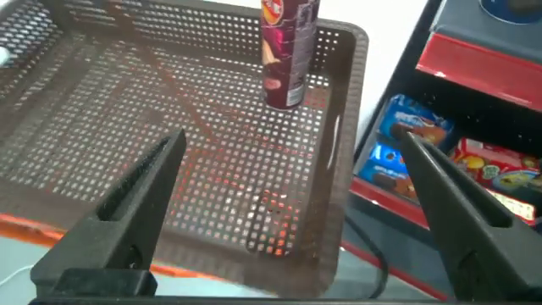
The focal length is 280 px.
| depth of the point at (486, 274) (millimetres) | 75 |
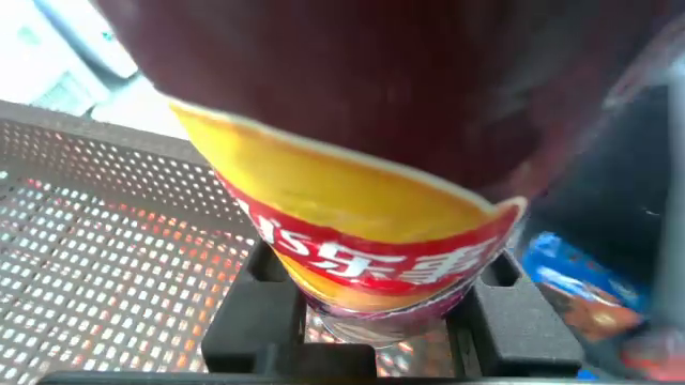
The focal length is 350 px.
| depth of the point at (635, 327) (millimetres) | 462 |
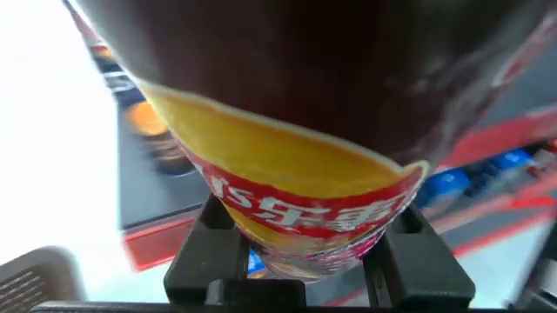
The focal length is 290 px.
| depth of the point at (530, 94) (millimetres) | 435 |
